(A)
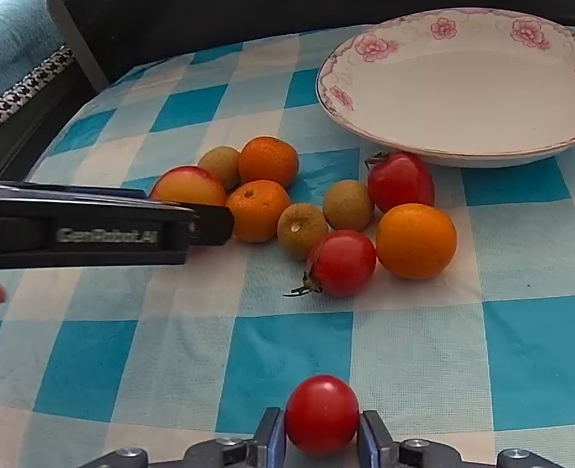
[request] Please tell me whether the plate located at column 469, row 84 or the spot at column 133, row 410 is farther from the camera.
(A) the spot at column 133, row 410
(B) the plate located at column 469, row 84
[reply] (B) the plate located at column 469, row 84
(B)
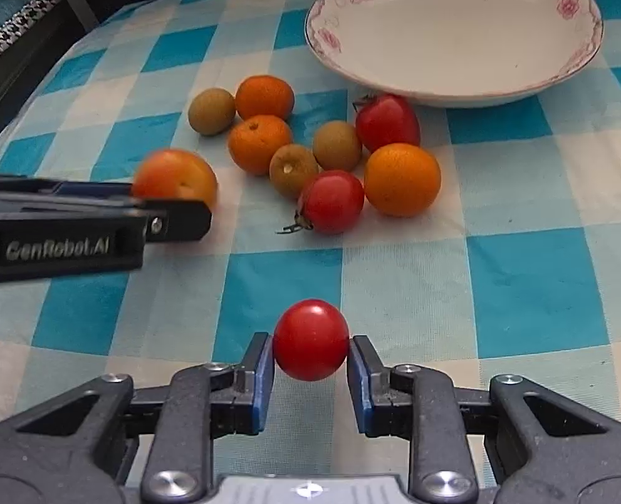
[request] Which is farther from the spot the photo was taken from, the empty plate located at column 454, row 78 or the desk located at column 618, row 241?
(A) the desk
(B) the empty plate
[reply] (B) the empty plate
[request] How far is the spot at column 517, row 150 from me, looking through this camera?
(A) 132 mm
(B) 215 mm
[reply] (B) 215 mm
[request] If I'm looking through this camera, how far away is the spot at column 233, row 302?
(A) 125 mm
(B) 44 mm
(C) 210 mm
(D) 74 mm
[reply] (C) 210 mm
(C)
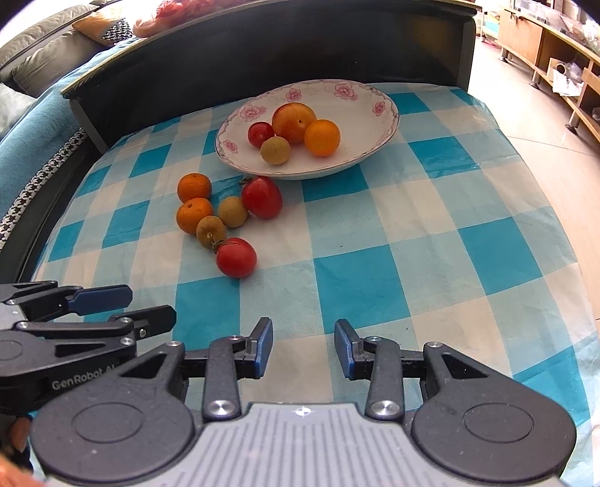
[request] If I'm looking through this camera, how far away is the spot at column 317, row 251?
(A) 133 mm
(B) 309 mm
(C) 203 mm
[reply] (C) 203 mm
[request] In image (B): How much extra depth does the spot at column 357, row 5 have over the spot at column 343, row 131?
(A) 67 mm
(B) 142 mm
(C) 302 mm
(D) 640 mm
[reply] (A) 67 mm
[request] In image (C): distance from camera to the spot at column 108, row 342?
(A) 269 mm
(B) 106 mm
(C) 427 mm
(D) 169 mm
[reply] (B) 106 mm
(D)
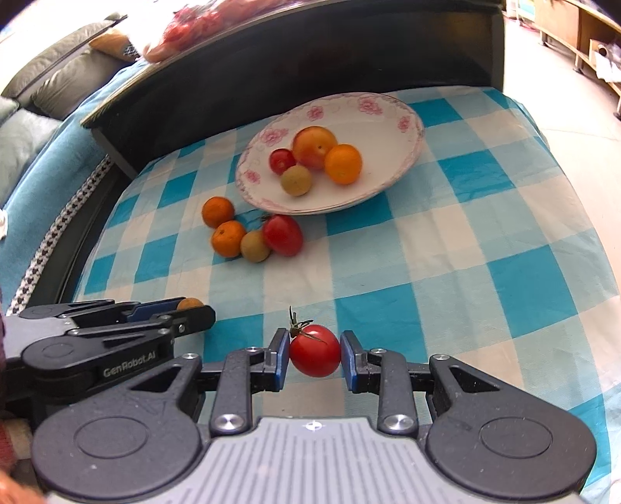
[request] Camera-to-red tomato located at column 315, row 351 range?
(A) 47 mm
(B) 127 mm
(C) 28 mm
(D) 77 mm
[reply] (B) 127 mm
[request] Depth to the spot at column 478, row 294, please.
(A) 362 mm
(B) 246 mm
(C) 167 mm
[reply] (C) 167 mm
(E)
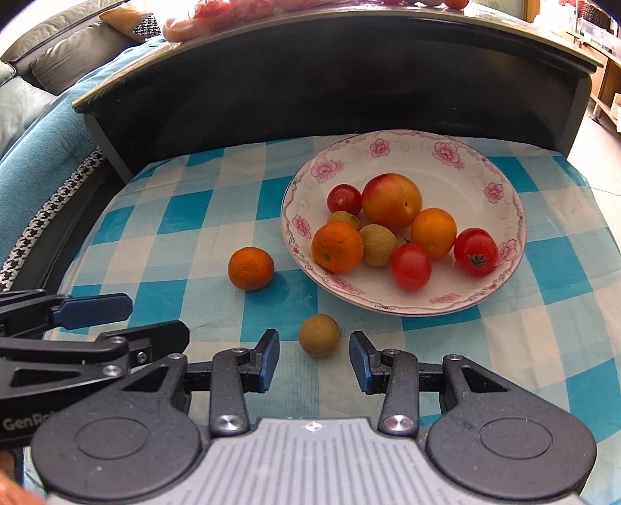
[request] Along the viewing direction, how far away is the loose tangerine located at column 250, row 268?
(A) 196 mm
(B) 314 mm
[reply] (A) 196 mm
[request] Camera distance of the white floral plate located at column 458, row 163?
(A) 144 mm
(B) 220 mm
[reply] (B) 220 mm
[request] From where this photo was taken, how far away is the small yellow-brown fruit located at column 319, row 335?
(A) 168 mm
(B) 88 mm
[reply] (A) 168 mm
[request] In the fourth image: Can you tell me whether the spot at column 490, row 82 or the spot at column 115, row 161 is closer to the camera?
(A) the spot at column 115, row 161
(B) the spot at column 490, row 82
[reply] (B) the spot at column 490, row 82
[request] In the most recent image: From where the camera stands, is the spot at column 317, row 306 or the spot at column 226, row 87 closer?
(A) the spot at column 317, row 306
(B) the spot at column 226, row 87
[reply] (A) the spot at column 317, row 306
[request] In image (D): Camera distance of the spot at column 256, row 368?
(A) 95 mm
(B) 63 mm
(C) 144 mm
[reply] (A) 95 mm
